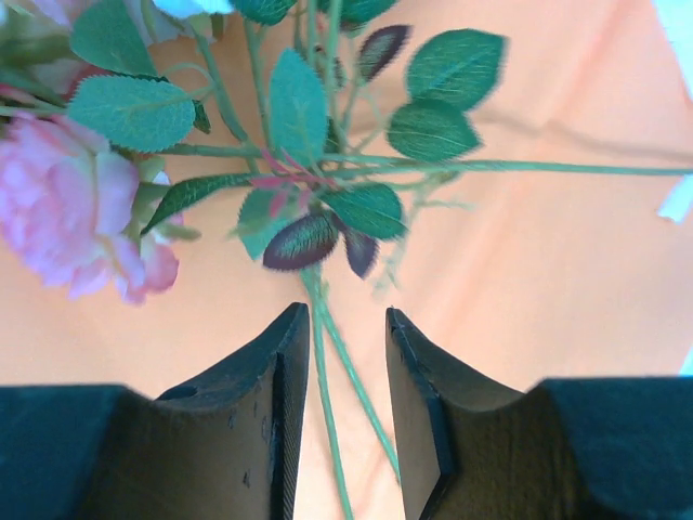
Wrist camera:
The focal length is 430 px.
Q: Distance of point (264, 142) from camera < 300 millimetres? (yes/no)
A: yes
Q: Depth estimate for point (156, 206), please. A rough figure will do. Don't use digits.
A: one hundred sixty-four millimetres
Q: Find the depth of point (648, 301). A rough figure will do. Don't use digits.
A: three hundred fifty-six millimetres
